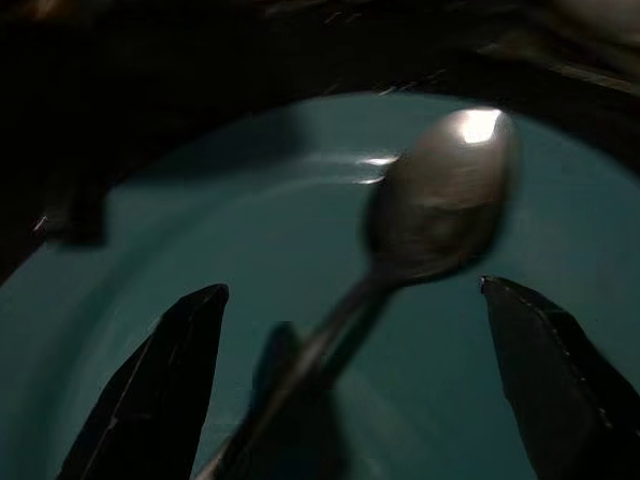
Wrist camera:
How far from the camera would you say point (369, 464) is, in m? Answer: Depth: 0.097 m.
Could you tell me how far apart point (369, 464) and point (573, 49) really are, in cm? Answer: 19.4 cm or so.
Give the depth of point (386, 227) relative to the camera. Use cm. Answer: Roughly 13.2 cm from the viewpoint.
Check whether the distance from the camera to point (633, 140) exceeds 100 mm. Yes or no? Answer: yes
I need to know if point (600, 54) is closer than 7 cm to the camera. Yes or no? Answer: no
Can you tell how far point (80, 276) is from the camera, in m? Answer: Point (80, 276) sits about 0.136 m away.
